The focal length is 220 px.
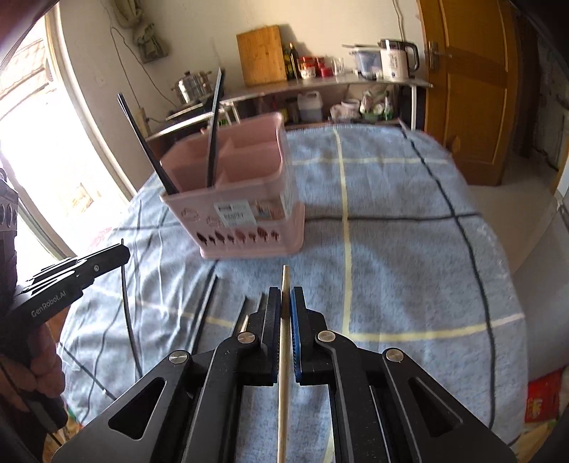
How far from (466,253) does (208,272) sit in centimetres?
32.9

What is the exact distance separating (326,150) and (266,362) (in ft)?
1.37

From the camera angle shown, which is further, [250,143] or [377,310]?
[250,143]

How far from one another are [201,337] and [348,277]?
17.4 cm

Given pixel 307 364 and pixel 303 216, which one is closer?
pixel 307 364

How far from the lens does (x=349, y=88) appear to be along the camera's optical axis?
3.966 feet

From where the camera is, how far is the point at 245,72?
1.19 m

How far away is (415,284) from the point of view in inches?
7.66

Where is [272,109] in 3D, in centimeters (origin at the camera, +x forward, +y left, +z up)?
(132.6, 7.0, 89.6)

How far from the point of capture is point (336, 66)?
3.458ft

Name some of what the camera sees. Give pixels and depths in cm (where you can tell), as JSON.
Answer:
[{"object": "thin dark chopstick", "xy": [125, 295]}, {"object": "pale wooden chopstick", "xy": [284, 349]}, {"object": "cable", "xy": [127, 320]}, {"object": "wooden door", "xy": [469, 89]}, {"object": "pink divided caddy", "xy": [245, 213], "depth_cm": 22.5}]

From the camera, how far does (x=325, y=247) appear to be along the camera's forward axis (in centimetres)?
25.8

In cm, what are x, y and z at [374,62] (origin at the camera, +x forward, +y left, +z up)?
(87.2, -53.1, 102.5)

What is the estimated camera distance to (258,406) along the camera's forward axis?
6.21 inches

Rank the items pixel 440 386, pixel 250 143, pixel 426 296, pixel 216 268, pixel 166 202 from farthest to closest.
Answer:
pixel 216 268 > pixel 250 143 > pixel 166 202 > pixel 426 296 > pixel 440 386

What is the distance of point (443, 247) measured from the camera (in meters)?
0.21

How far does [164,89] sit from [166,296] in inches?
71.02

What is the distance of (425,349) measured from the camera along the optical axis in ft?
0.50
